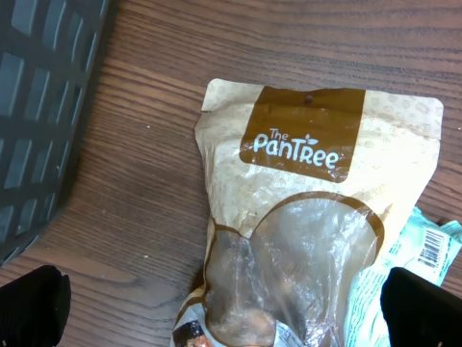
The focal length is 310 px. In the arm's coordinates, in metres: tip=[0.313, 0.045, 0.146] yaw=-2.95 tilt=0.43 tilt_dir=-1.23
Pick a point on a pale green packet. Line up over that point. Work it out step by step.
Pale green packet: pixel (430, 246)
Spot straight below the gripper: (224, 221)
Offset right in the image ~ 0.143 m
Offset up in the image ~ -0.018 m
Image right, in the arm's axes = (cos(yaw), sin(yaw)) = (cos(-2.95), sin(-2.95)) = (-0.982, -0.190)
Image up, in the arm's axes = (-sin(yaw), cos(yaw)) = (0.190, -0.982)
Move = offset right * image right + offset up * image up = 0.143 * (-0.982, -0.190) + (-0.018) * (0.190, -0.982) = (-0.144, -0.009) m
New position = tip + move = (0.313, 0.045) + (-0.144, -0.009) = (0.169, 0.036) m
Distance to move = sqrt((-0.144)**2 + (-0.009)**2) = 0.144 m
Lined up already (within 0.02 m)? 0.144 >= 0.02, so no
